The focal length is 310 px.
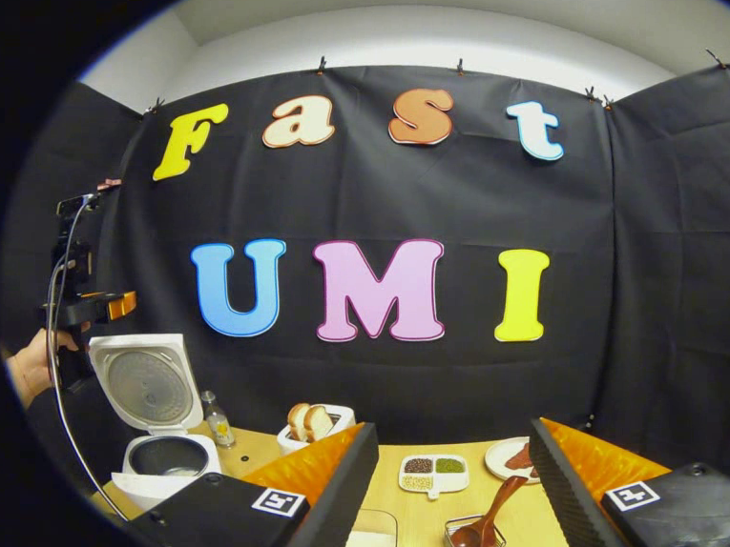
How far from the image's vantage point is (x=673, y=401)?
45.3 centimetres

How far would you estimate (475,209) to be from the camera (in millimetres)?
825

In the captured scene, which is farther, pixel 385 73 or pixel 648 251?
pixel 385 73

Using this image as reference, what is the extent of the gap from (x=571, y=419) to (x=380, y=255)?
87.8cm

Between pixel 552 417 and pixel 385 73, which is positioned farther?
pixel 385 73

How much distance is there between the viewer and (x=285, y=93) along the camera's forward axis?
896 mm

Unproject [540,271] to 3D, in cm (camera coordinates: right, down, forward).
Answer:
(51.2, -1.3, 79.3)

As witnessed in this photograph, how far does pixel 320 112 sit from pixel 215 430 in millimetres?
1113

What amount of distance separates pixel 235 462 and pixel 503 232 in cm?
106.1

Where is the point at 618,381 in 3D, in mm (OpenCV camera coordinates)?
(794, 403, 673)

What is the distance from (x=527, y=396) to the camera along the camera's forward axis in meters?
0.764

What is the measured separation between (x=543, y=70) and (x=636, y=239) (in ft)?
3.069

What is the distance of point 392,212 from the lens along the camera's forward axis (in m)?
0.847

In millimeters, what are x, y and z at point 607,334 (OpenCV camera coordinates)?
(781, 225, 752)

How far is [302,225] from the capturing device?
34.28 inches

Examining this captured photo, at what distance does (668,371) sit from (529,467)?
1.797 ft

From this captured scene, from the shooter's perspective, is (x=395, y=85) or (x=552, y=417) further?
(x=395, y=85)

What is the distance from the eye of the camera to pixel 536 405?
757mm

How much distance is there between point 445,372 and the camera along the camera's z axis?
803mm

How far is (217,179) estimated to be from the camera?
0.879m

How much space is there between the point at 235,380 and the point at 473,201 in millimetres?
959
